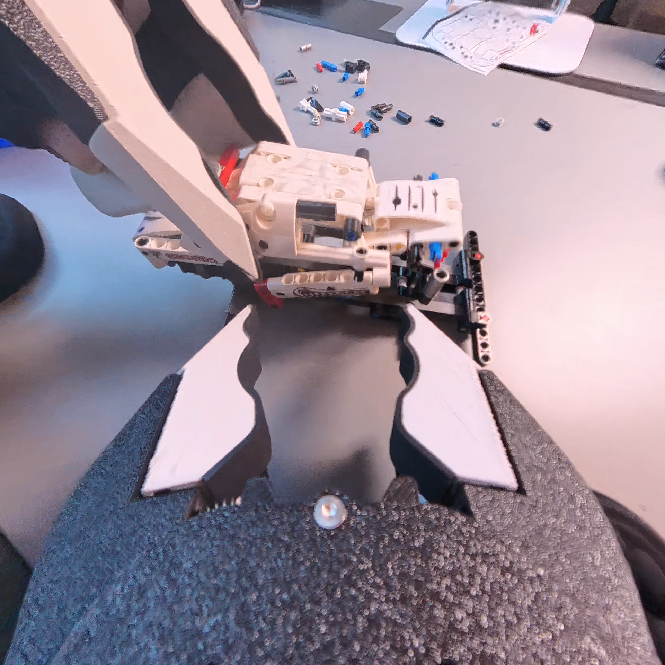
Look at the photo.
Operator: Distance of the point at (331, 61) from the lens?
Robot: 13.9 inches
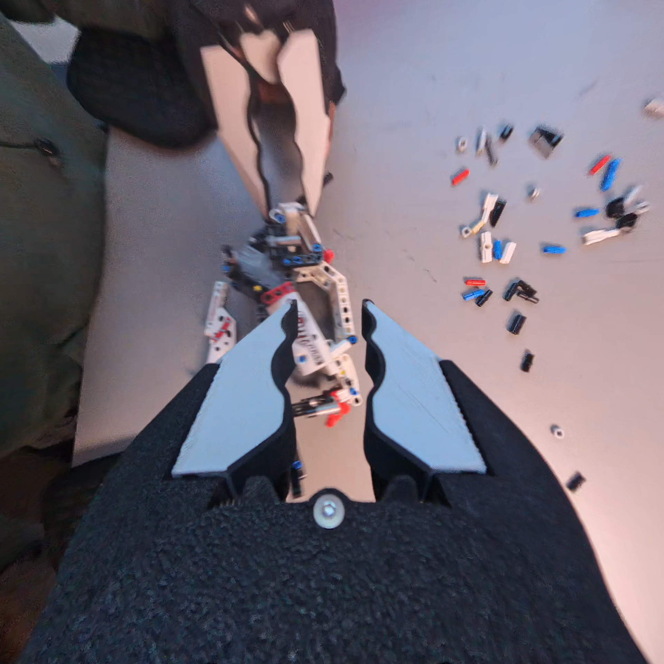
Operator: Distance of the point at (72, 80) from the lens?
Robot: 11.5 inches
